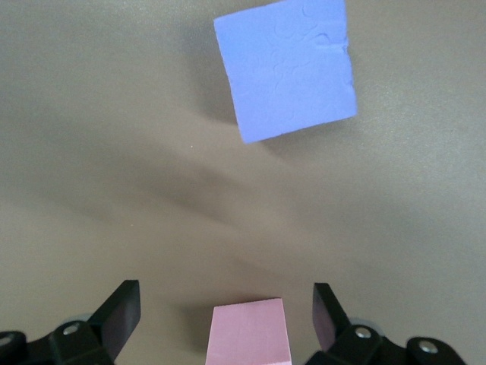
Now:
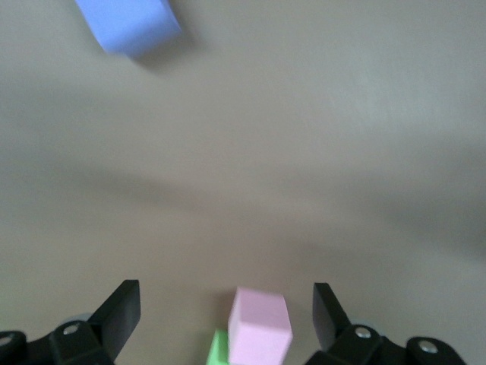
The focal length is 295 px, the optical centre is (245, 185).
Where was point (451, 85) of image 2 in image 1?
out of view
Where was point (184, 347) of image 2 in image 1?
out of view
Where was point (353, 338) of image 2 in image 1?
on the gripper
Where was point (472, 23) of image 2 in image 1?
out of view
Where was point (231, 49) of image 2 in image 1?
[386, 146]
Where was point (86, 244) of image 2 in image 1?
hidden
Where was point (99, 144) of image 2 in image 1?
[175, 224]
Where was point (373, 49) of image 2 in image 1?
out of view
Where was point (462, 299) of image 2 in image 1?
out of view
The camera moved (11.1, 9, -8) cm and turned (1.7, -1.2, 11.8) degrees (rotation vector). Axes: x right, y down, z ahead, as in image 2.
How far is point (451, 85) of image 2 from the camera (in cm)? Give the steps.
Same point in image 1: out of view, so can't triangulate
Estimated depth ≈ 30.6 cm
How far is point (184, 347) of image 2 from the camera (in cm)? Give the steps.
Same point in image 1: out of view, so can't triangulate
Estimated depth ≈ 39.3 cm
